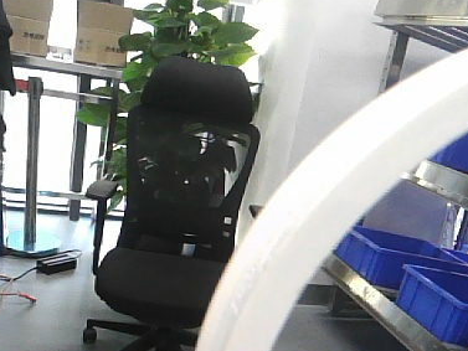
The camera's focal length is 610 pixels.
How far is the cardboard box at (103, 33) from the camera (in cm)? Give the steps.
True size ≈ 20.0 cm
Edges: (77, 30), (120, 35)
Apparent size = √((120 - 77)² + (35 - 30)²) = 43 px
Distance from the camera = focal length × true size / apparent size = 610 × 20.0 / 43 = 283.7 cm
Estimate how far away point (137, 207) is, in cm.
216.9
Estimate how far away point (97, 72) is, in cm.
289.4
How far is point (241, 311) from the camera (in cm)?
8.5
